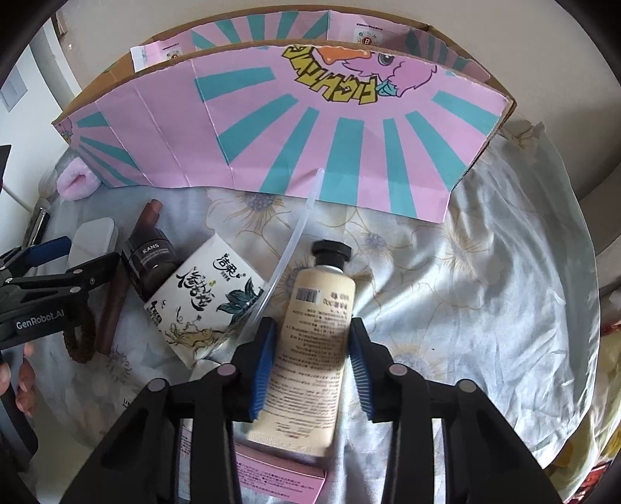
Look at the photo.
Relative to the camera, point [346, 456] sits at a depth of 9 centimeters.
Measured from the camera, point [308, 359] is 10 centimeters away.
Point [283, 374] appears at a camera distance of 10 centimeters.
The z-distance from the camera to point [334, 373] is 10 centimeters.
